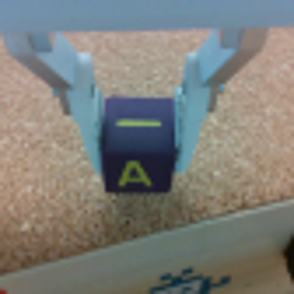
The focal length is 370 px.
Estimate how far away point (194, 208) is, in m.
0.21
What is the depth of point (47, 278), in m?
0.21
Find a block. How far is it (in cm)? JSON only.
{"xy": [138, 148], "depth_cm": 18.2}
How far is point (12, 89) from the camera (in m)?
0.30
